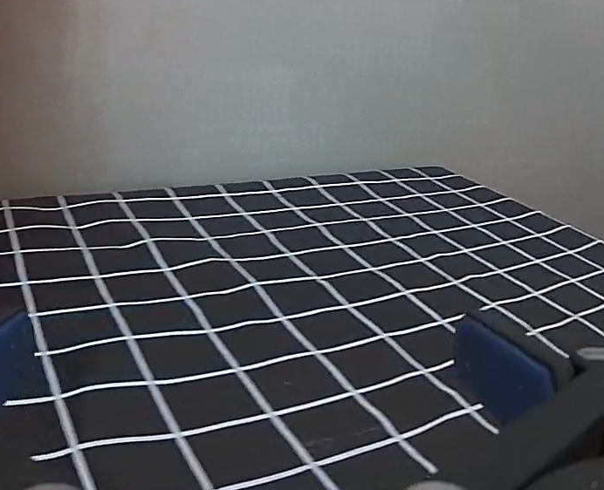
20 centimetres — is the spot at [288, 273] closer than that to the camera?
nope
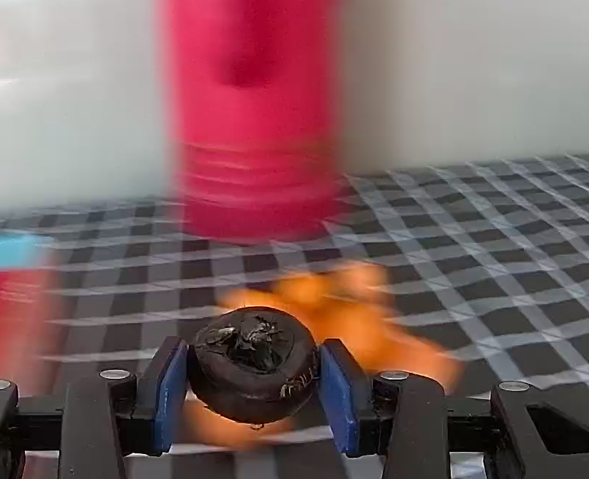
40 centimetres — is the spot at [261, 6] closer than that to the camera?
yep
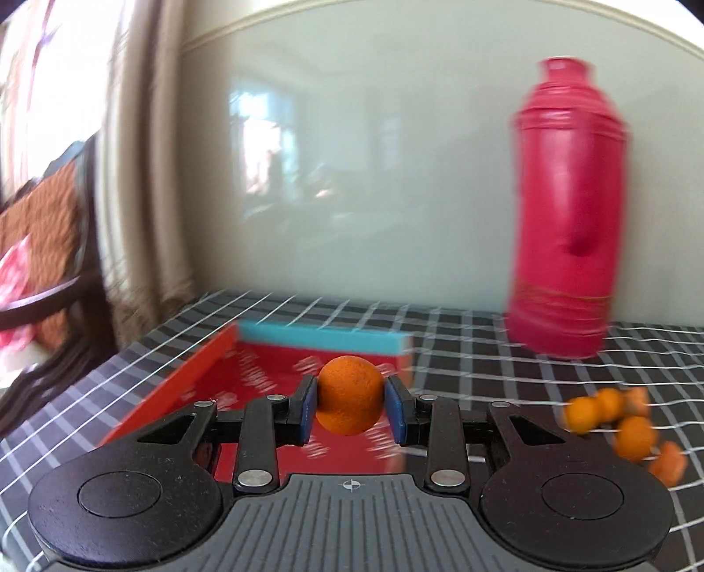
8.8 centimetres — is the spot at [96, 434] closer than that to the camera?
nope
